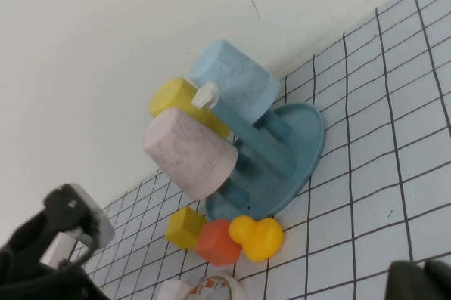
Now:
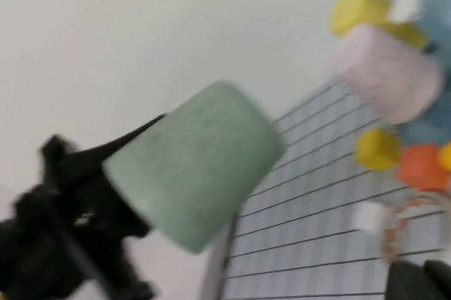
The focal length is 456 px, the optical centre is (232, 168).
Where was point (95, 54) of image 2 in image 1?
out of view
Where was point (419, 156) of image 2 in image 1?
[216, 232]
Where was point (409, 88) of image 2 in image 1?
[207, 166]
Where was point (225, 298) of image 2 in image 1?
out of view
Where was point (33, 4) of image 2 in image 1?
out of view
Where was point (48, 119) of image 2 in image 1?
out of view
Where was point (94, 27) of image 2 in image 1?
out of view
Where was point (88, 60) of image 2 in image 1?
out of view
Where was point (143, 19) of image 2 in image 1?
out of view
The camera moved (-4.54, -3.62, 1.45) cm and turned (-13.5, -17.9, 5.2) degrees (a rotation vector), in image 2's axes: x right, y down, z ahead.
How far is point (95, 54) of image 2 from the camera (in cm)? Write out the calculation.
Match in image 1: out of view, so can't triangulate
Depth ≈ 83.3 cm
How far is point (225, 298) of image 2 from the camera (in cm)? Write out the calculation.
Match in image 1: out of view, so can't triangulate
Depth ≈ 69.8 cm
